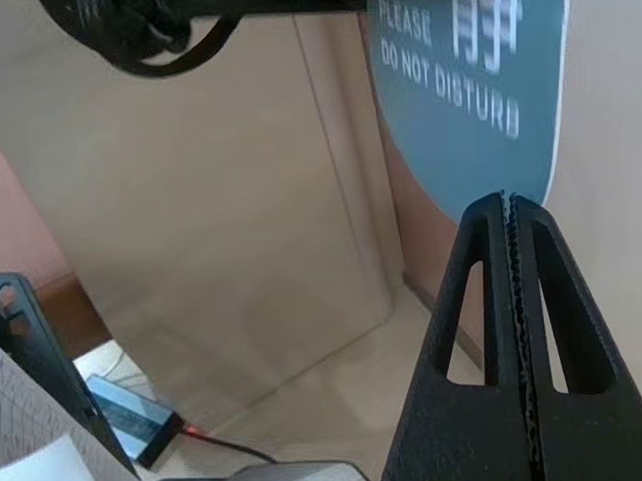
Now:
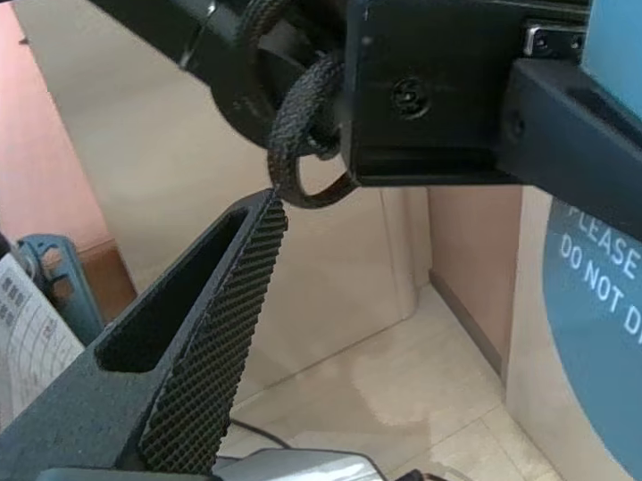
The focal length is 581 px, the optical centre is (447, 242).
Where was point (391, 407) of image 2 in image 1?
[376, 410]
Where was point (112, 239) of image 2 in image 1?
[72, 272]
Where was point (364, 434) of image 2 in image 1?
[350, 440]
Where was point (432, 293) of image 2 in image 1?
[407, 292]
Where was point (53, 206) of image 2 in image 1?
[7, 244]
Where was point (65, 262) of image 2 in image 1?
[21, 299]
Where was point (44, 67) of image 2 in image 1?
out of view
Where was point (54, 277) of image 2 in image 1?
[10, 315]
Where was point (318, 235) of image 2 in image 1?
[280, 243]
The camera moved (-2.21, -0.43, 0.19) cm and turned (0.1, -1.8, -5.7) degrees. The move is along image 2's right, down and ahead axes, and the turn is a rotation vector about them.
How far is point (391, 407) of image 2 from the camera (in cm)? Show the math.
In image 1: (376, 410)
Lens distortion: small
Without the rotation = (376, 410) rotated by (-0.1, 1.8, 5.7) degrees = (378, 404)
Shift in x = 378 − 391 = -13 px
Pixels from centre = 378 − 447 = -69 px
Depth = (focal length × move right − pixels from centre × move ahead) ÷ shift = (581 × (-2.21) − (-69) × 0.19) ÷ (-13) = (-1284.01 − (-13.11)) ÷ (-13) = -1270.9 ÷ (-13) = 97.8 cm
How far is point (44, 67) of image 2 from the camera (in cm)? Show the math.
In image 1: out of view, so can't triangulate
Estimated depth ≈ 60.3 cm
